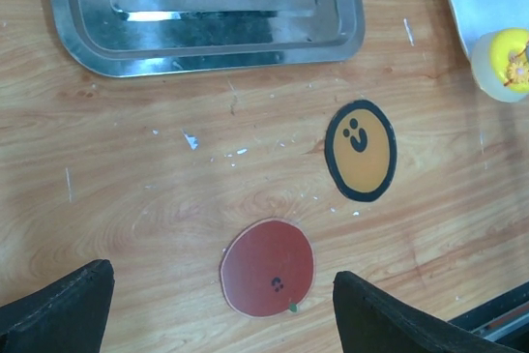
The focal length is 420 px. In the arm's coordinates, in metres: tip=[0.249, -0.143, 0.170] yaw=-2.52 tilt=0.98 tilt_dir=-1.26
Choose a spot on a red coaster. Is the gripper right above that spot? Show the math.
Red coaster: at (268, 267)
Where the gripper would land: (132, 255)
Error right in the picture ≈ 0.111 m
Error up in the picture ≈ -0.010 m
Picture right, in the arm's axes = (cos(yaw), sin(yaw)) = (cos(-2.52), sin(-2.52)) = (-0.813, -0.582)
Picture up, in the arm's axes = (-sin(yaw), cos(yaw)) = (0.582, -0.813)
Move = error right * picture right + error up * picture up = 0.111 * (-0.813, -0.582) + (-0.010) * (0.582, -0.813) = (-0.096, -0.056) m
Target = tip + move = (0.249, -0.143) + (-0.096, -0.056) = (0.153, -0.199) m
Length of the move = sqrt((-0.096)^2 + (-0.056)^2) = 0.111 m
Lined up (within 0.02 m)? 0.111 >= 0.02, so no
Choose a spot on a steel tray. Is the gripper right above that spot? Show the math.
Steel tray: at (203, 40)
Where the gripper would land: (132, 255)
Error right in the picture ≈ 0.048 m
Error up in the picture ≈ 0.163 m
Picture right, in the arm's axes = (cos(yaw), sin(yaw)) = (cos(-2.52), sin(-2.52)) = (-0.813, -0.582)
Picture up, in the arm's axes = (-sin(yaw), cos(yaw)) = (0.582, -0.813)
Move = error right * picture right + error up * picture up = 0.048 * (-0.813, -0.582) + 0.163 * (0.582, -0.813) = (0.056, -0.160) m
Target = tip + move = (0.249, -0.143) + (0.056, -0.160) = (0.305, -0.303) m
Length of the move = sqrt(0.056^2 + (-0.160)^2) = 0.170 m
Lined up (within 0.02 m)? 0.170 >= 0.02, so no
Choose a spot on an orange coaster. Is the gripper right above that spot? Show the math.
Orange coaster: at (360, 149)
Where the gripper would land: (132, 255)
Error right in the picture ≈ 0.203 m
Error up in the picture ≈ 0.096 m
Picture right, in the arm's axes = (cos(yaw), sin(yaw)) = (cos(-2.52), sin(-2.52)) = (-0.813, -0.582)
Picture up, in the arm's axes = (-sin(yaw), cos(yaw)) = (0.582, -0.813)
Move = error right * picture right + error up * picture up = 0.203 * (-0.813, -0.582) + 0.096 * (0.582, -0.813) = (-0.109, -0.196) m
Target = tip + move = (0.249, -0.143) + (-0.109, -0.196) = (0.140, -0.339) m
Length of the move = sqrt((-0.109)^2 + (-0.196)^2) = 0.224 m
Lined up (within 0.02 m)? 0.224 >= 0.02, so no
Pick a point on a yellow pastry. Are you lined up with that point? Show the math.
Yellow pastry: at (509, 65)
Where the gripper would land: (132, 255)
Error right in the picture ≈ 0.326 m
Error up in the picture ≈ 0.176 m
Picture right, in the arm's axes = (cos(yaw), sin(yaw)) = (cos(-2.52), sin(-2.52)) = (-0.813, -0.582)
Picture up, in the arm's axes = (-sin(yaw), cos(yaw)) = (0.582, -0.813)
Move = error right * picture right + error up * picture up = 0.326 * (-0.813, -0.582) + 0.176 * (0.582, -0.813) = (-0.163, -0.333) m
Target = tip + move = (0.249, -0.143) + (-0.163, -0.333) = (0.086, -0.476) m
Length of the move = sqrt((-0.163)^2 + (-0.333)^2) = 0.371 m
Lined up (within 0.02 m)? 0.371 >= 0.02, so no
